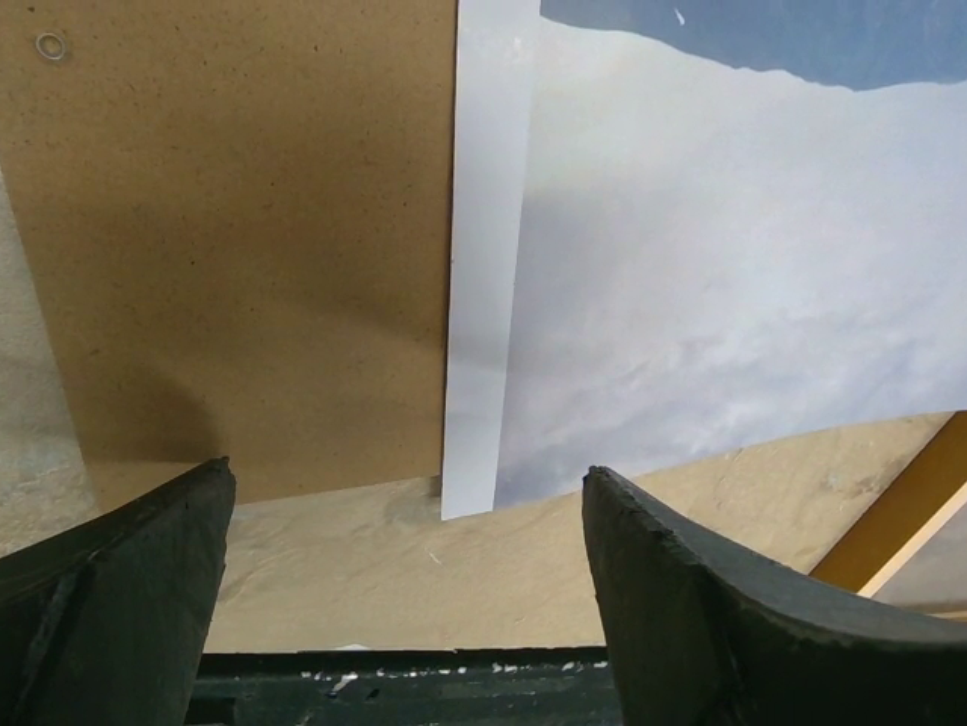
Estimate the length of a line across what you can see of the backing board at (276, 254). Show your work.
True size ≈ 8.1 cm
Edge pixels: (26, 254), (447, 254)
Apparent size = 447 - 26 = 421 px
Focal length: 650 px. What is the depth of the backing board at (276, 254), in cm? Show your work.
Distance = focal length · true size / apparent size = 650 · 8.1 / 421 = 12.5 cm
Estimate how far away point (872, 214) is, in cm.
17.8
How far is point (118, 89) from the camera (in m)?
0.106
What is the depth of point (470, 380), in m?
0.167
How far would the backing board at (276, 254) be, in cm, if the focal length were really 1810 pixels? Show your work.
Distance = focal length · true size / apparent size = 1810 · 8.1 / 421 = 34.8 cm
